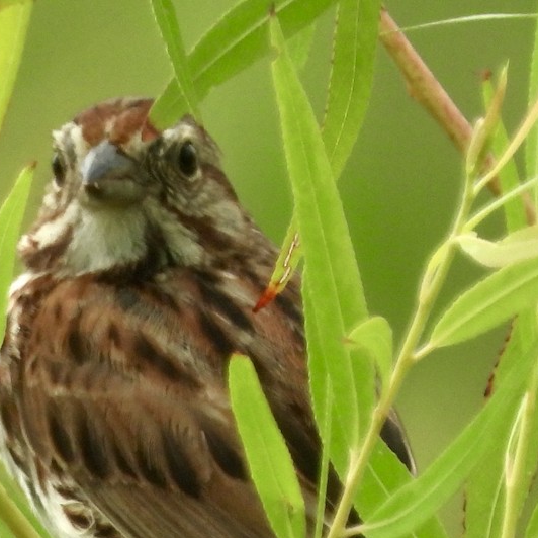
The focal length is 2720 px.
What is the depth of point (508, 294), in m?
0.356
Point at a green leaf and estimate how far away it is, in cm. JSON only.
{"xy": [326, 269], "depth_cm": 37.2}
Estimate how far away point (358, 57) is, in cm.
40.4
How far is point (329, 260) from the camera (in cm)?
37.2
